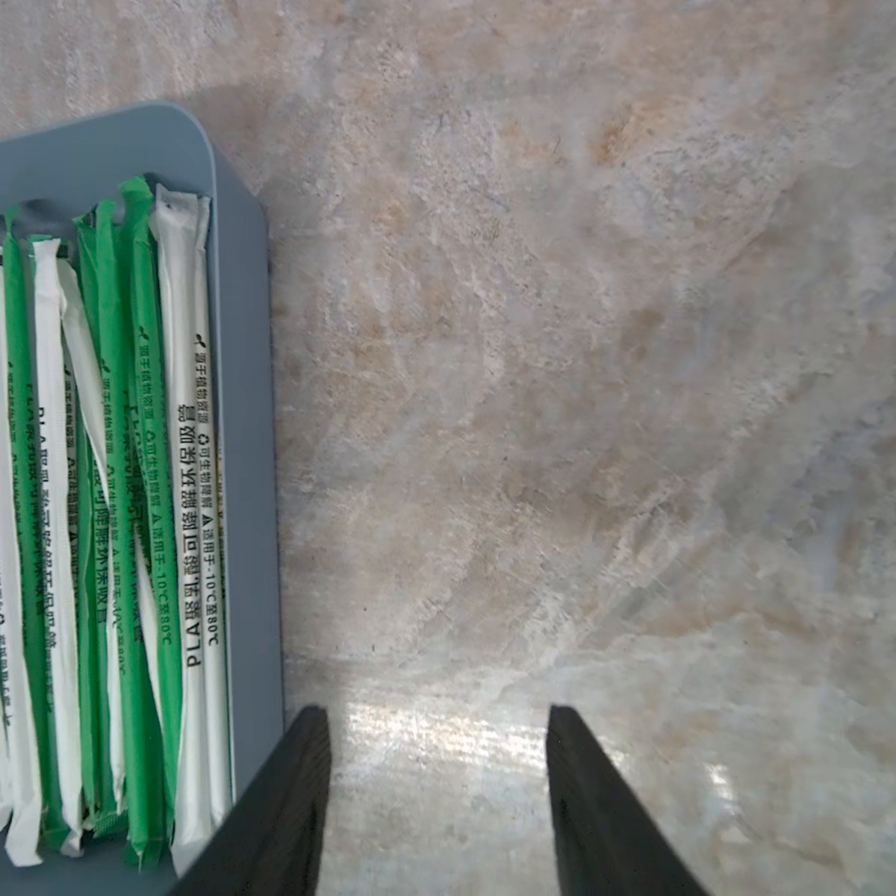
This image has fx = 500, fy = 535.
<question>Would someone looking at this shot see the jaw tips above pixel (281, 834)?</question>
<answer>Yes.</answer>
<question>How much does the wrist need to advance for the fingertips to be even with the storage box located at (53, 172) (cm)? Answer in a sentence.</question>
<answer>In the gripper's forward direction, the gap from the tips to the storage box measures 15.8 centimeters.</answer>
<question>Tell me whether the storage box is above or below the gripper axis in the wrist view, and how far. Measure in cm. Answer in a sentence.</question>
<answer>Measured in the wrist cam image, the storage box's vertical distance from the end effector's aim line is 9.0 centimeters up.</answer>
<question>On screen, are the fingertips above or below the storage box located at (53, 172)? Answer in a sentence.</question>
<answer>In the picture, the fingertips are below the storage box located at (53, 172).</answer>
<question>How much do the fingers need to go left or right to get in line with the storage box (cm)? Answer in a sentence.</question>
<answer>The lateral offset of the storage box from the gripper fingertips is 15.7 centimeters left.</answer>
